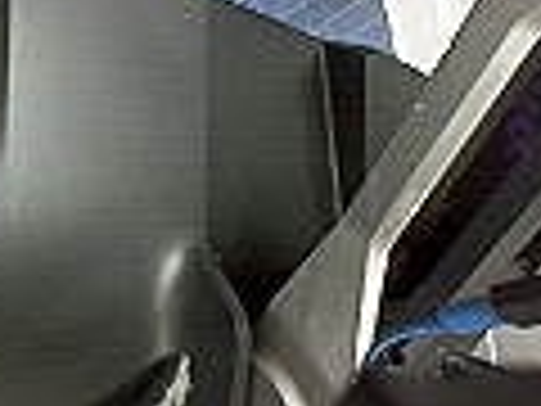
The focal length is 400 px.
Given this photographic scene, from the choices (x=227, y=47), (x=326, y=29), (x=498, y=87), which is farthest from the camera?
(x=326, y=29)

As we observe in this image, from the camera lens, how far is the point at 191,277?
250 millimetres

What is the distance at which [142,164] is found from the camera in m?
0.237

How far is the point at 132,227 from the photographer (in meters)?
0.232

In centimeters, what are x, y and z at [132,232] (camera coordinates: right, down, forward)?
(-8.1, 1.7, 23.2)

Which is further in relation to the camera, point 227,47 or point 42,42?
point 227,47

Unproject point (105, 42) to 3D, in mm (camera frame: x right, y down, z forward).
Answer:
(-93, -90, 222)

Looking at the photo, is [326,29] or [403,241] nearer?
[403,241]

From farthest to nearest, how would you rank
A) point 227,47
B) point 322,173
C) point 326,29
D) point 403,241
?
1. point 326,29
2. point 322,173
3. point 227,47
4. point 403,241

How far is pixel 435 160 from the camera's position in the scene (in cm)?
19.9

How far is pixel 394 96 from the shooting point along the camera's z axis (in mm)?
438

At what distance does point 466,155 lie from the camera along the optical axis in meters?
0.206

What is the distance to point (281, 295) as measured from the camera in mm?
245

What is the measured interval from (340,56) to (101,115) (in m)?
0.282

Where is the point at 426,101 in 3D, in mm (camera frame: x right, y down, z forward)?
(73, -48, 199)

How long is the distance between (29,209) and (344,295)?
17.0cm

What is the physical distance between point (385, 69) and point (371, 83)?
2.9 cm

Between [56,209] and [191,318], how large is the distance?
0.102 metres

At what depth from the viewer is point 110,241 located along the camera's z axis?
223 millimetres

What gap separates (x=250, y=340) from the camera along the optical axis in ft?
0.780

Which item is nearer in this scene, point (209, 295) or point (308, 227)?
point (209, 295)

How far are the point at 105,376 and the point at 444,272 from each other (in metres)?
0.188

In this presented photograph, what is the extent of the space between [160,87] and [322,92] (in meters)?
0.222
